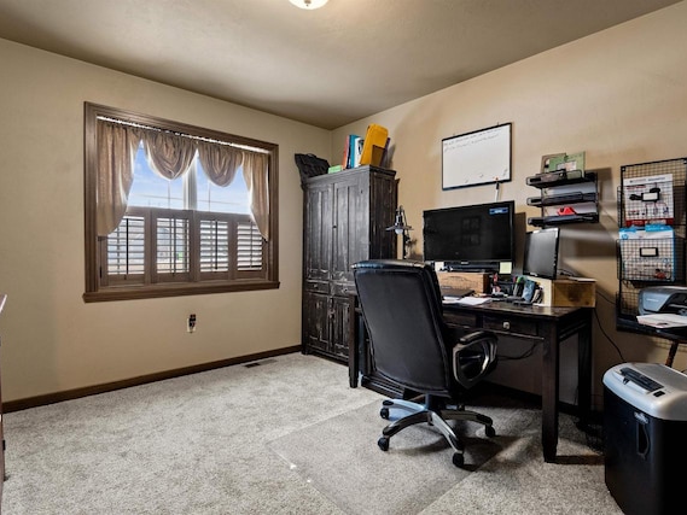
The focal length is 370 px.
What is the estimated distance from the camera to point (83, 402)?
288 cm

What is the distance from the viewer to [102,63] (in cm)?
303

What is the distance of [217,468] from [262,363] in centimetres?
189

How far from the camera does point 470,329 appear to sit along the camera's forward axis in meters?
2.19

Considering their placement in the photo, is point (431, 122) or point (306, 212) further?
point (306, 212)

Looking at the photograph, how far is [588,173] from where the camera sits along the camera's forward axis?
8.07 ft

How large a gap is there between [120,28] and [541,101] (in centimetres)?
303

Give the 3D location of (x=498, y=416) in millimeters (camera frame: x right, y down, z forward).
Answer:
(1067, 1100, 2575)

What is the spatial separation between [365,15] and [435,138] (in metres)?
1.42

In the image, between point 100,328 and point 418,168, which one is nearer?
point 100,328

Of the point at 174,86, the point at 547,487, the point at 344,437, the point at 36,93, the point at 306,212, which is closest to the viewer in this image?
the point at 547,487

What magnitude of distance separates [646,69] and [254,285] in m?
3.61

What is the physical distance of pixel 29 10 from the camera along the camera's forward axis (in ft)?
7.68

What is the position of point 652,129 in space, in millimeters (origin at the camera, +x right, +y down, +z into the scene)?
(1919, -795, 2308)

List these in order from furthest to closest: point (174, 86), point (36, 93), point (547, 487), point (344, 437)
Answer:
point (174, 86)
point (36, 93)
point (344, 437)
point (547, 487)

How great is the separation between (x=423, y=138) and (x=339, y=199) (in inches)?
40.1

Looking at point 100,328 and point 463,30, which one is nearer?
point 463,30

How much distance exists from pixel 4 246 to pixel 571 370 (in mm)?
4170

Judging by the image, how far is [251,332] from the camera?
3967 mm

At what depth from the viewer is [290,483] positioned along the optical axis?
1.84 metres

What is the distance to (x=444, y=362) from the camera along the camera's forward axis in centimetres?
193

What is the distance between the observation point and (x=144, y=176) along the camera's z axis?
3366mm

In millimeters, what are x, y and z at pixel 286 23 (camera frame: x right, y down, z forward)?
(-373, -1541, 2466)
